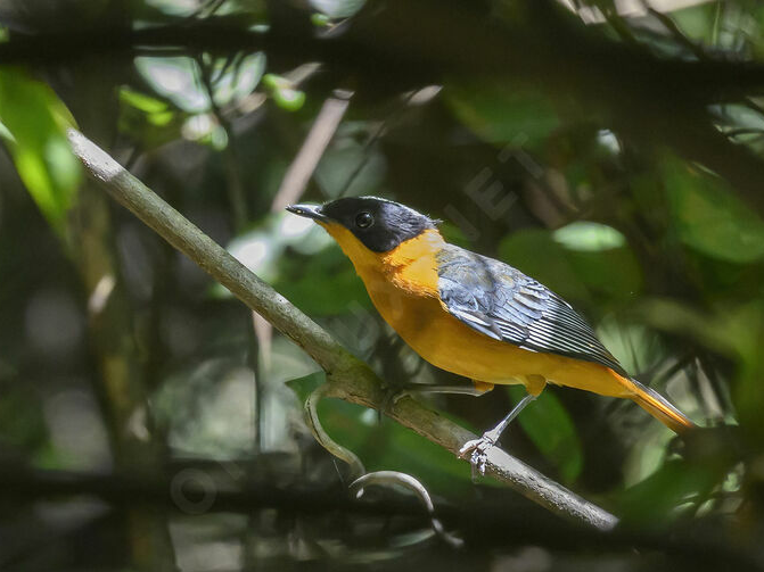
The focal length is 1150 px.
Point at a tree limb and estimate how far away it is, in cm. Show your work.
Position in the image: (315, 339)
Edges: (68, 134), (614, 525)
Size in the image = √((614 − 68)² + (525 − 134)²) = 672 px
Real size ≈ 27.8 cm
Depth = focal length × real size ÷ size in the image = 1150 × 27.8 ÷ 672 = 47.6 cm
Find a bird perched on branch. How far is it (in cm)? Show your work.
Position in the image: (476, 313)
Edges: (302, 204), (680, 431)
Size in the image = √((680 − 302)² + (431 − 204)²) = 441 px
Real size ≈ 19.7 cm
Depth = focal length × real size ÷ size in the image = 1150 × 19.7 ÷ 441 = 51.4 cm
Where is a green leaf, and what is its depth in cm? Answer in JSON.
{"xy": [32, 135], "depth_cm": 51.0}
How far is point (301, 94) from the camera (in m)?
0.668
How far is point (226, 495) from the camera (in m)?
0.682
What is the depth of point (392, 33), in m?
0.635
